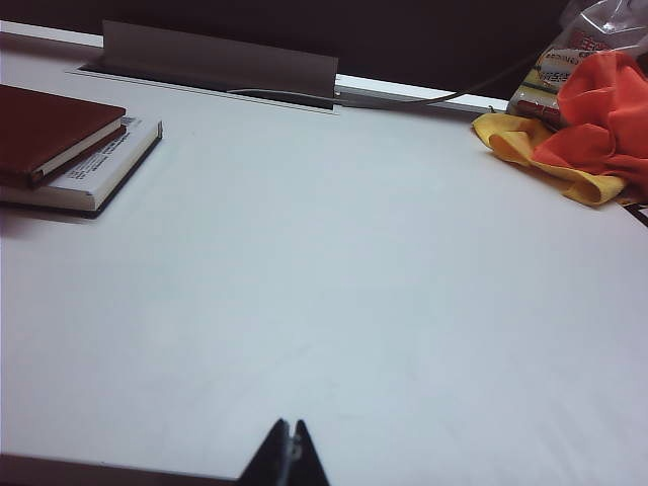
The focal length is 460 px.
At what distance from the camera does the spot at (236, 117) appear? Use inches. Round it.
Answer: About 24 in.
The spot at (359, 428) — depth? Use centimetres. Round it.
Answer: About 25 cm.
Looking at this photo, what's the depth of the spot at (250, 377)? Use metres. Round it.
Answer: About 0.26 m.
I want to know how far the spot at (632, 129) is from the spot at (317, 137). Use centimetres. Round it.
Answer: About 39 cm.
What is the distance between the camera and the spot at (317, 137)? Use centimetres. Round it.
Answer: About 59 cm.
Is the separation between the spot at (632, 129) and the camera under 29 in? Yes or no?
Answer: Yes.
